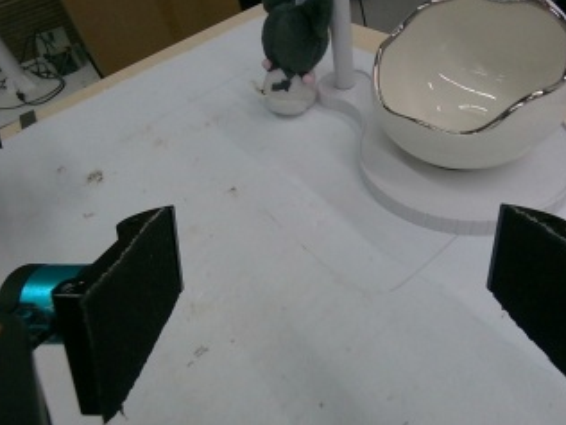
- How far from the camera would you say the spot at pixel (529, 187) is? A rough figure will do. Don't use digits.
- twenty-seven centimetres
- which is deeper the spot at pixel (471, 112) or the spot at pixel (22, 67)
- the spot at pixel (22, 67)
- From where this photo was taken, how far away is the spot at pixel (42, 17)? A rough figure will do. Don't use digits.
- two hundred three centimetres
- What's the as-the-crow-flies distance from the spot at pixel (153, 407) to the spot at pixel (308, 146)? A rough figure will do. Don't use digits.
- twenty-four centimetres
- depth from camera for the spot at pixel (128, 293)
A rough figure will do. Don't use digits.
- eight centimetres
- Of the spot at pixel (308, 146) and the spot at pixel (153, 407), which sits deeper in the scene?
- the spot at pixel (308, 146)
